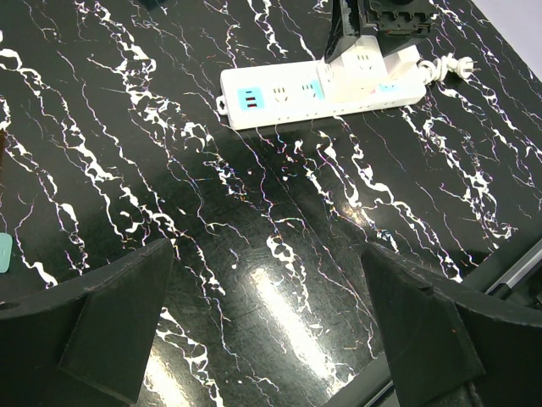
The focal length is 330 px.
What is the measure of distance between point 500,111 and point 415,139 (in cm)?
17.9

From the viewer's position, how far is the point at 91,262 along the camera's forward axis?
38.5 centimetres

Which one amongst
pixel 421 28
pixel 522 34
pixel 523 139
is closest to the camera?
pixel 421 28

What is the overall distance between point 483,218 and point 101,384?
1.788 ft

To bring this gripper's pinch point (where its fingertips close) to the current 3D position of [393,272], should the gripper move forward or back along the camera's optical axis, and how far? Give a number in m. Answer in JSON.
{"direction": "back", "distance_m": 0.034}

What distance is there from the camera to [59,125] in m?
0.420

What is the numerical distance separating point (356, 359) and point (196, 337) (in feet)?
0.653

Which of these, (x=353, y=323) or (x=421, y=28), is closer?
(x=421, y=28)

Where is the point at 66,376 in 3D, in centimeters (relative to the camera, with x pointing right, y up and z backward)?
(-4.6, -3.8, -7.3)

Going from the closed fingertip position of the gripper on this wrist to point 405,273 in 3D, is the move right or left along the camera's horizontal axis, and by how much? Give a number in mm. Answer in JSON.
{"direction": "right", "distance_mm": 45}

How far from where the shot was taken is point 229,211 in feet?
1.408

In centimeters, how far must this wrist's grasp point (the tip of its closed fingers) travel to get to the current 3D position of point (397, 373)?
6.9

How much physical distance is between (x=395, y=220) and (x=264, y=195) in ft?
0.618

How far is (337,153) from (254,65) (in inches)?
7.07

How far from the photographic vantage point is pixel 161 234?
1.336ft

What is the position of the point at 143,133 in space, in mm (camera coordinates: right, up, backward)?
(-170, 97, -436)

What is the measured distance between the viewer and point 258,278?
1.359ft

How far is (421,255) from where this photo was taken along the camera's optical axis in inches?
18.09

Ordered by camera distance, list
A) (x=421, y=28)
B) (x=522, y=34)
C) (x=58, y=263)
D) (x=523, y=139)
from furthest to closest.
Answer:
(x=522, y=34) → (x=523, y=139) → (x=58, y=263) → (x=421, y=28)

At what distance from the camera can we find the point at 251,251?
42.1cm

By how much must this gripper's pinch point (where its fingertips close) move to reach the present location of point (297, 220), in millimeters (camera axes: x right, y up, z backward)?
(36, 1, -292)

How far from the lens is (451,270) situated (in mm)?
462

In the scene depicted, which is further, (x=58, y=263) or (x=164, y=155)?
(x=164, y=155)

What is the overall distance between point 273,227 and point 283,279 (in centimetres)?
6.7

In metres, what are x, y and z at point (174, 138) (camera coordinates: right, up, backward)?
(-0.131, 0.091, -0.441)

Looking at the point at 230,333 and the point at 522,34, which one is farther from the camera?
the point at 522,34

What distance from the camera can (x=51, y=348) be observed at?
0.067 metres
